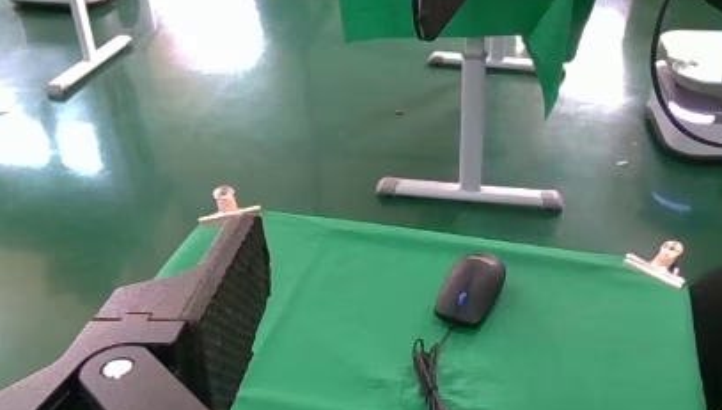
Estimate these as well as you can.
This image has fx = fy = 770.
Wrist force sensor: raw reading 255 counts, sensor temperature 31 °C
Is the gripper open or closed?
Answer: The gripper looks open, with one jaw at the left and nothing held against it.
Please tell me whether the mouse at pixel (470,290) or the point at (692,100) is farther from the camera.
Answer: The point at (692,100) lies farther out.
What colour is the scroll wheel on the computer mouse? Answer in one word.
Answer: Blue
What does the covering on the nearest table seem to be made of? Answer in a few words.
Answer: Smooth fabric or cloth
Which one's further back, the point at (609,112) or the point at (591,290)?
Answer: My answer is the point at (609,112).
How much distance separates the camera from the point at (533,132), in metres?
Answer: The point at (533,132) sits about 2.29 m away.
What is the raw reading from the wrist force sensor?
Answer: The wrist force sensor's raw reading is 255 counts.
